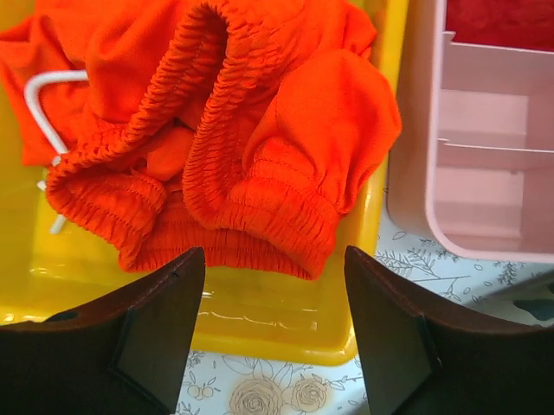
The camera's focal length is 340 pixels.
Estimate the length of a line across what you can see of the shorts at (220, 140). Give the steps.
Real size ≈ 23.0 cm
Edge pixels: (22, 140), (395, 140)
Apparent size = 395 - 22 = 373 px
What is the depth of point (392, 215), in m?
0.25
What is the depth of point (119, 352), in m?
0.07
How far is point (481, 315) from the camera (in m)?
0.08
